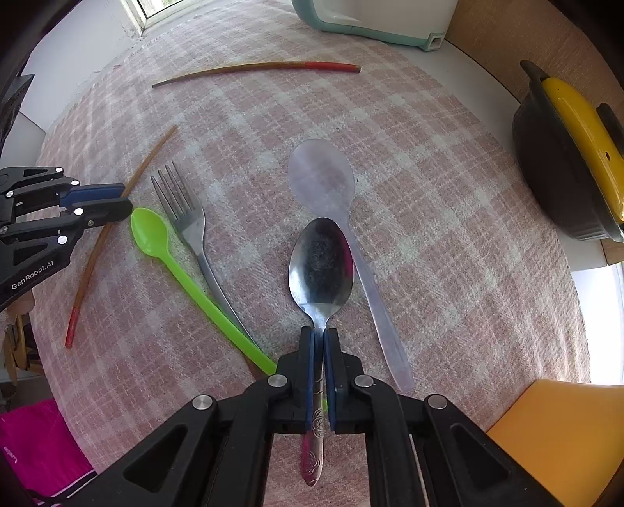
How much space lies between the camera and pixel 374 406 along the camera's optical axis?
64 mm

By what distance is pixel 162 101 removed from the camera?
0.512 ft

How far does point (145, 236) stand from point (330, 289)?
122mm

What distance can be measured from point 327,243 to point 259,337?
63 mm

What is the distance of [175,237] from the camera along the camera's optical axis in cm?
13.5

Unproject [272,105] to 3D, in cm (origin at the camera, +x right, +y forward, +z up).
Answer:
(-3.1, 14.8, 12.6)

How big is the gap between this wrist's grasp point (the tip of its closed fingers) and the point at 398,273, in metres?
0.059

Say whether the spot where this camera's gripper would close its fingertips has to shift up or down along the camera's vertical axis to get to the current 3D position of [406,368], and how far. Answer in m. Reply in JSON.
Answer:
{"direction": "down", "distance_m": 0.019}

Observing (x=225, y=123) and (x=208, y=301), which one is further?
(x=225, y=123)

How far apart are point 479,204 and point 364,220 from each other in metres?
0.089

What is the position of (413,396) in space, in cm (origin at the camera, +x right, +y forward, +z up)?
(5.9, 12.0, -7.4)

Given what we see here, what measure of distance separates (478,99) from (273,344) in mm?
290

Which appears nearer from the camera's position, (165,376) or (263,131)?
(165,376)

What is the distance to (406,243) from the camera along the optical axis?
0.132m

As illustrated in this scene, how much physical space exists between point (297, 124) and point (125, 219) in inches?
5.80

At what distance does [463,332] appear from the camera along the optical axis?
0.406 feet

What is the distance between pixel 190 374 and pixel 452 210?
19.5cm

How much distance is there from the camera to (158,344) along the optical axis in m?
0.126

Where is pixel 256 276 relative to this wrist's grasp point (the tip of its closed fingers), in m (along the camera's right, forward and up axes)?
(-0.033, 0.002, 0.033)

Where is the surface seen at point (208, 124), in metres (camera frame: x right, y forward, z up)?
(-0.082, 0.148, 0.114)

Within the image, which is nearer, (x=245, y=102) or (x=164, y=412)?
(x=164, y=412)

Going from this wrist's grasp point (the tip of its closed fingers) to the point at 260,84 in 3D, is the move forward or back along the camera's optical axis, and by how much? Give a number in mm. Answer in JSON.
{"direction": "forward", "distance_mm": 24}

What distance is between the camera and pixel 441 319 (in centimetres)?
12.5

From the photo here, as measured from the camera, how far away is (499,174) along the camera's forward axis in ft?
0.454

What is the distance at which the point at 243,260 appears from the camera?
5.21 inches
